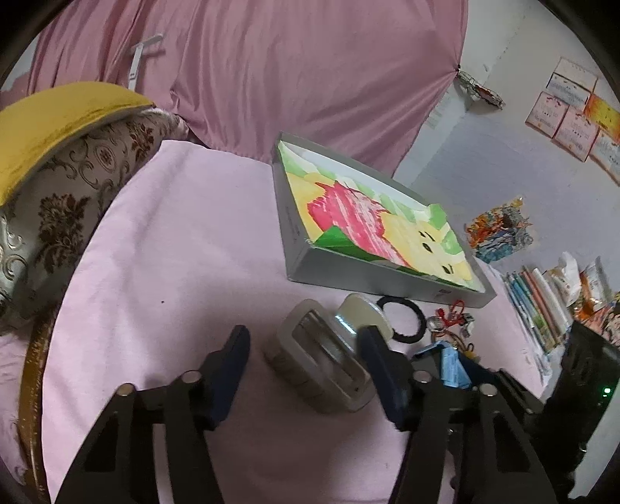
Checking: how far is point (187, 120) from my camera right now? about 873 millimeters
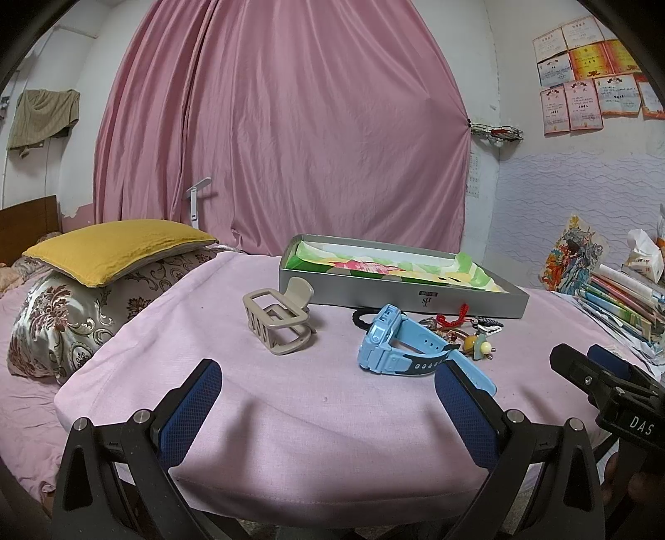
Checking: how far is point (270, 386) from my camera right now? about 158 millimeters
